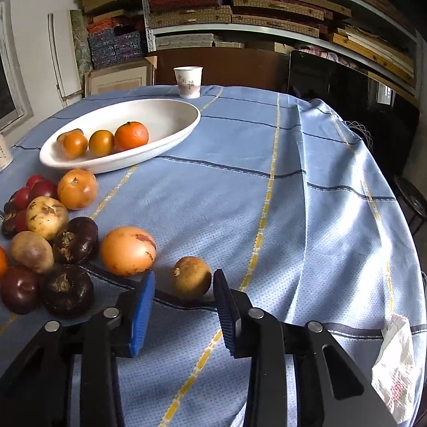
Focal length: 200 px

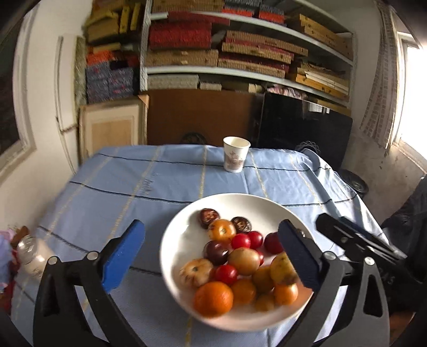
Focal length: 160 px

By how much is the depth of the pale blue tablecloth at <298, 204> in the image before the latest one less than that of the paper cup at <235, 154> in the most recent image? 0.259 metres
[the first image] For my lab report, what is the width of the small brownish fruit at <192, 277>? 0.024 metres
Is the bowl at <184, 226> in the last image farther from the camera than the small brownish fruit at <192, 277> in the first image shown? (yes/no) yes
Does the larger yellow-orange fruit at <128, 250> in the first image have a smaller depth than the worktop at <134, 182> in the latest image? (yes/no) yes
